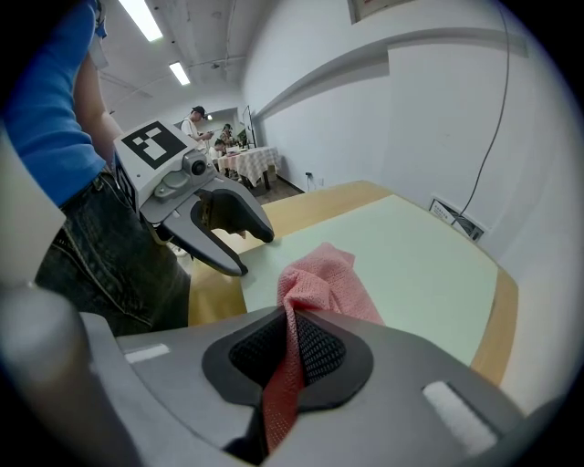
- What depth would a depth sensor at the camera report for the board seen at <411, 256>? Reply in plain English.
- About 5.2 in from the camera.
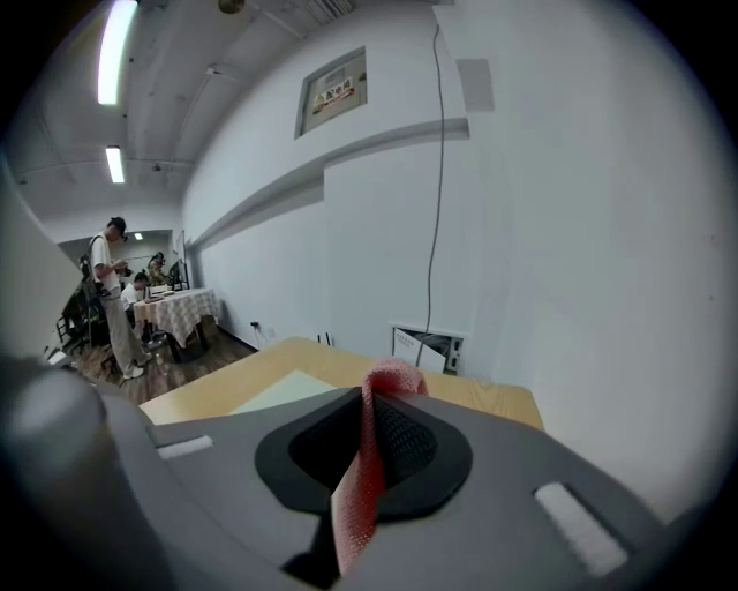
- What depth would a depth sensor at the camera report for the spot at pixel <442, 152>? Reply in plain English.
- About 19.3 in from the camera.
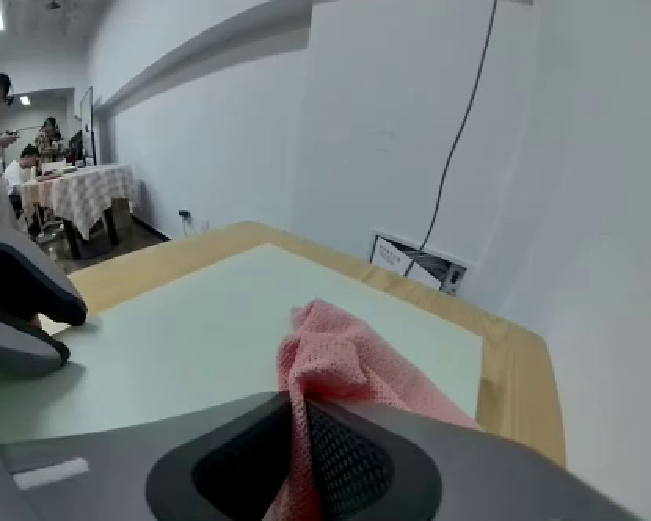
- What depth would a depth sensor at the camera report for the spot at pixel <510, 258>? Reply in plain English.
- About 20.6 in from the camera.
